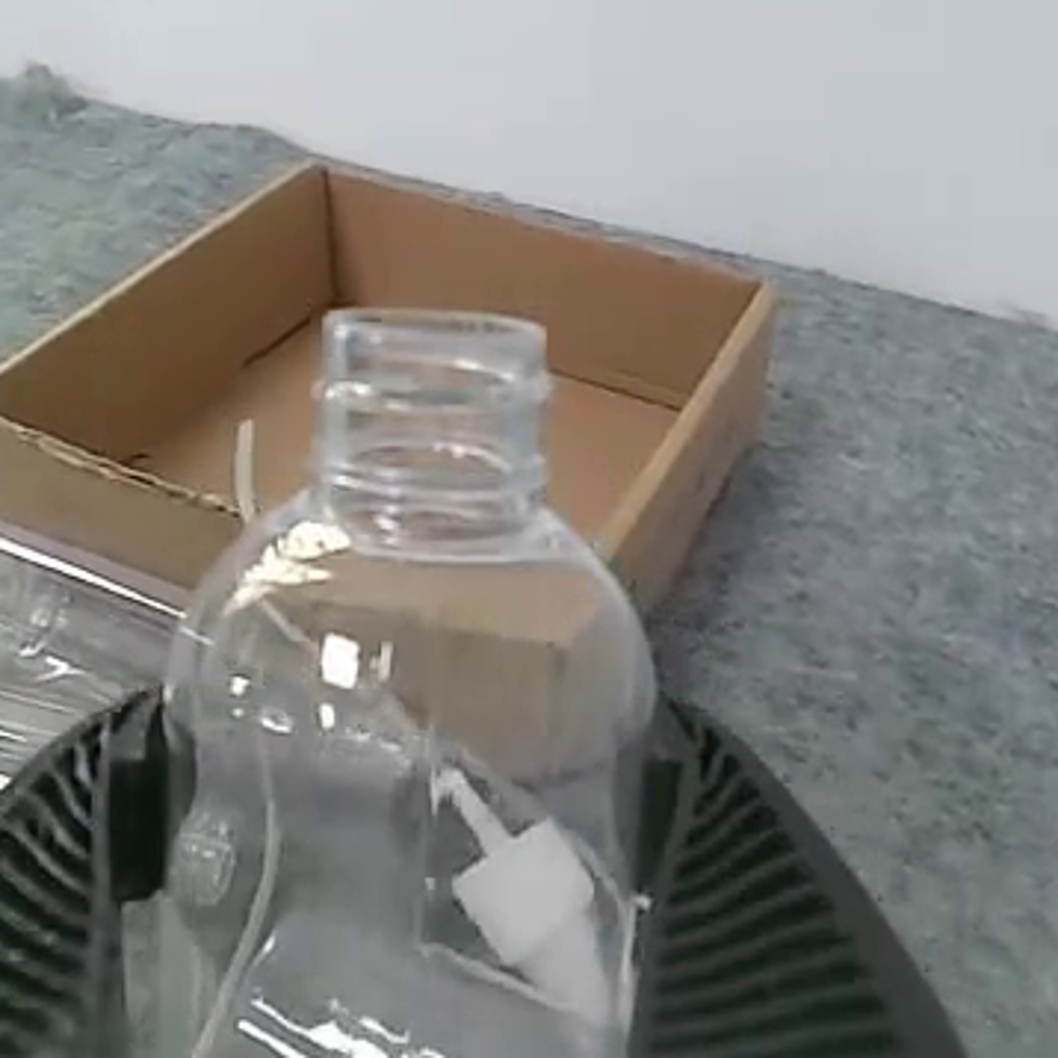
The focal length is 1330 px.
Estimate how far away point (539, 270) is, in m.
0.397
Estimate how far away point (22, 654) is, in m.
0.313
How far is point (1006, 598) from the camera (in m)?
0.343
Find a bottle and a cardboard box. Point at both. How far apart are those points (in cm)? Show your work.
Bottle: at (409, 704), depth ≈ 11.2 cm
Cardboard box: at (104, 424), depth ≈ 35.9 cm
Gap across the image ≈ 9.2 cm
Depth gap = 35.9 - 11.2 = 24.7 cm
Straight-line distance = √(gap across the image² + depth gap²) = √(9.2² + 24.7²) = 26.4 cm
